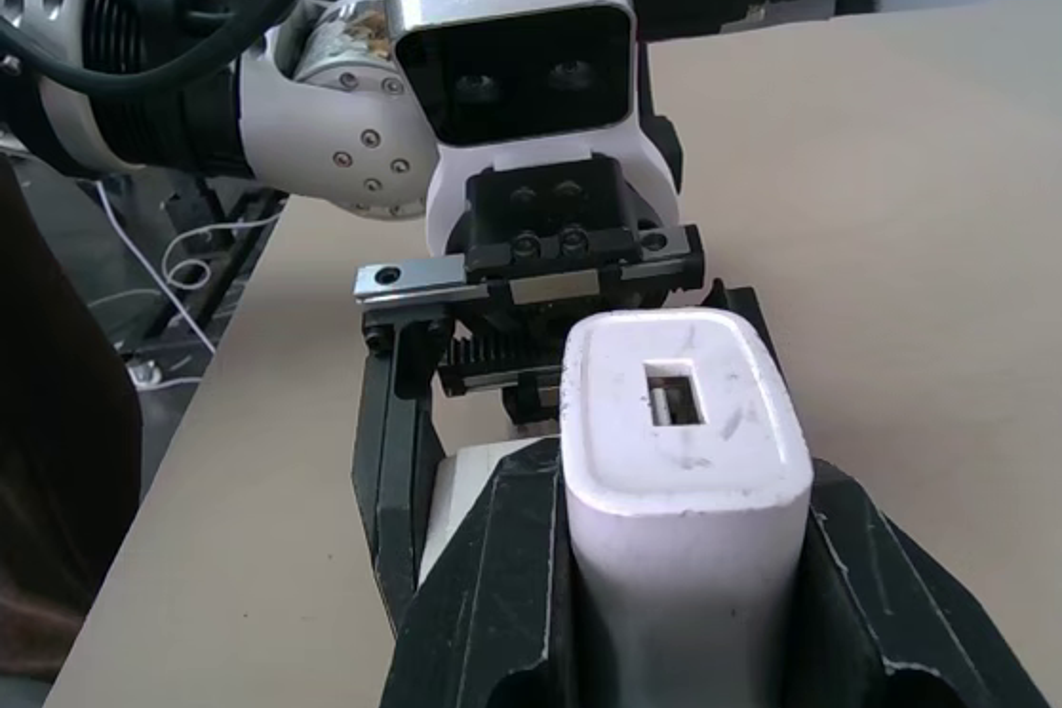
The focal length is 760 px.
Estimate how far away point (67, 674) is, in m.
0.169
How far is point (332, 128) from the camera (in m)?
0.228
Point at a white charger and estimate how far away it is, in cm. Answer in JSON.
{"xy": [682, 491], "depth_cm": 6.6}
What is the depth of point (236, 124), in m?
0.230
